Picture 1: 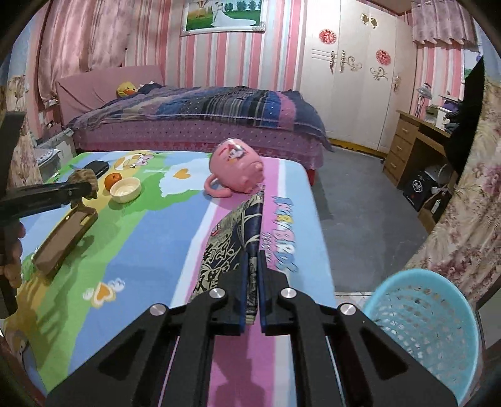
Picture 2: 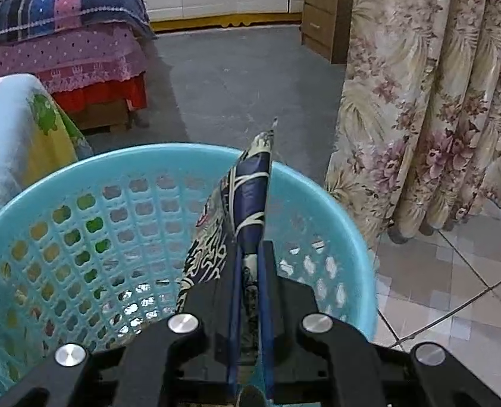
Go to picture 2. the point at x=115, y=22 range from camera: 0.94 meters
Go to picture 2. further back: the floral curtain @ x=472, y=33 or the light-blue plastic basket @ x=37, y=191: The floral curtain
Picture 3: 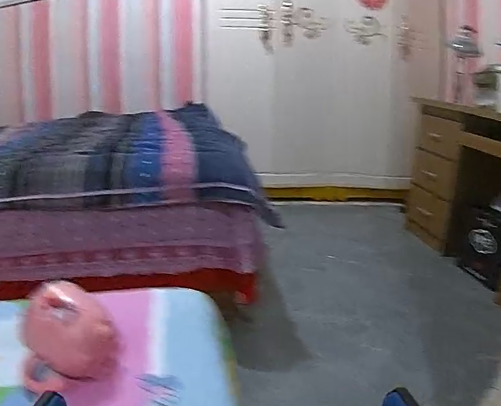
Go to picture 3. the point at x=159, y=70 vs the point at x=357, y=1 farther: The point at x=159, y=70
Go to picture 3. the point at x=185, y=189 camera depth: 1.06 meters
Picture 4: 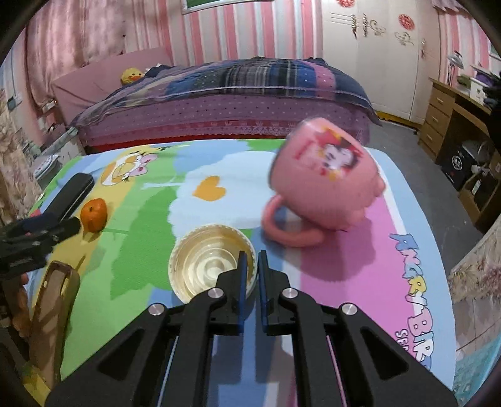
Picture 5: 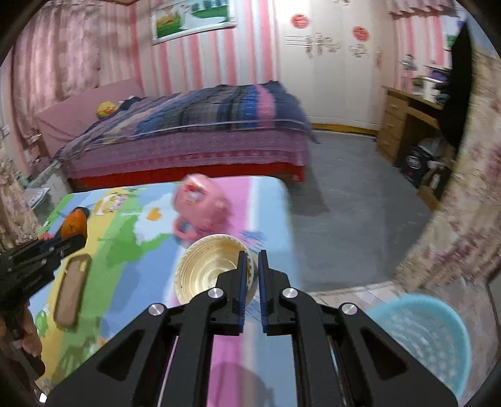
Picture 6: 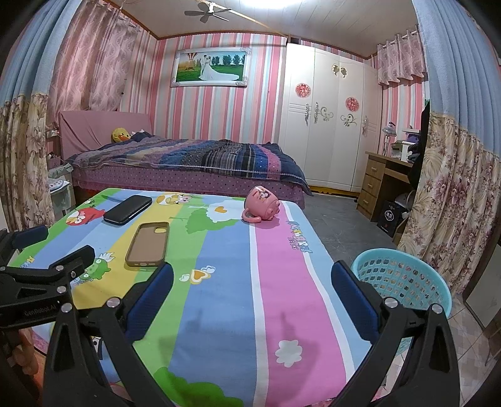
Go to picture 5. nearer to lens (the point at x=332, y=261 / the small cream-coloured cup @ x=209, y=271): The small cream-coloured cup @ x=209, y=271
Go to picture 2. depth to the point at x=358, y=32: 0.55 meters
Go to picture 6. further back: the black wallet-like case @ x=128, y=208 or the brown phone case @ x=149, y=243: The black wallet-like case
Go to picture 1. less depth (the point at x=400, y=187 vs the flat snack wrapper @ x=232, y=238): The flat snack wrapper @ x=232, y=238
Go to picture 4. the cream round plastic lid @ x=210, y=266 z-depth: 0.12 meters
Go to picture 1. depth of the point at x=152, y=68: 2.19 meters
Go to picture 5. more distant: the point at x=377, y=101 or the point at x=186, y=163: The point at x=377, y=101
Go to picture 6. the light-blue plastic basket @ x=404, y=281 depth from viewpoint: 0.34 meters
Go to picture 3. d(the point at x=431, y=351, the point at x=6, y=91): 3.13 meters
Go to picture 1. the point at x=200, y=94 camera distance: 1.32 meters
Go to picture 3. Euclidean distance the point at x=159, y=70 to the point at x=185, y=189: 2.07 meters
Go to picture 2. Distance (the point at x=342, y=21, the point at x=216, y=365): 1.96 meters
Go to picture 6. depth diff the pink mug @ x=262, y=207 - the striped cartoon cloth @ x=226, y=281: 0.19 meters
